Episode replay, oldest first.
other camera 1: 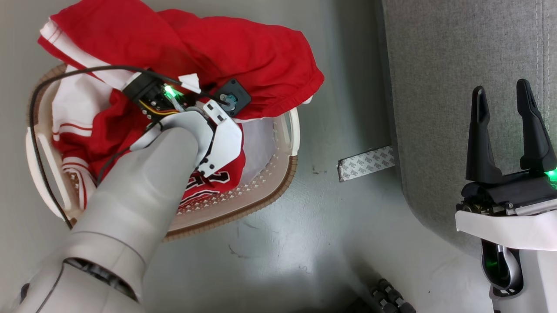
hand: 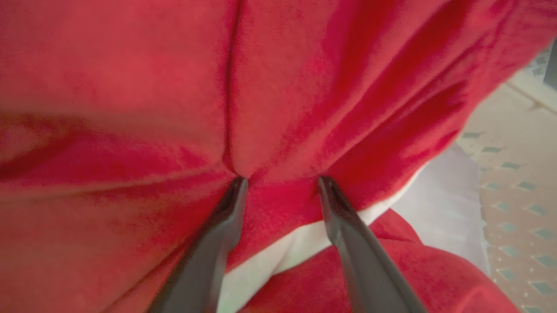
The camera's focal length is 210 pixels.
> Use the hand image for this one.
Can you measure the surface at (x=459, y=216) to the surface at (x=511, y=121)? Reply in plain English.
I'd say 3.0in.
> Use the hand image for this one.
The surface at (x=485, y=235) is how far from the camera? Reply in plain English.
It's 4.6in away.
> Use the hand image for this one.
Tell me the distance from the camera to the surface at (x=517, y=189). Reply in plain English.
About 3.7in.
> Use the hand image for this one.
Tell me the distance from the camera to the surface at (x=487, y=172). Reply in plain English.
It's 3.9in away.
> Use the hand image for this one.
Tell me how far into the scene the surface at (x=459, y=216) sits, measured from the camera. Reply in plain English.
Roughly 4.9in.
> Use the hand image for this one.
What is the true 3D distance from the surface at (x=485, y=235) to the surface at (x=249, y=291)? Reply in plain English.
My estimate is 5.3in.
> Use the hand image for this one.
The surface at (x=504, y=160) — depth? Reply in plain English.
3.4in or so.
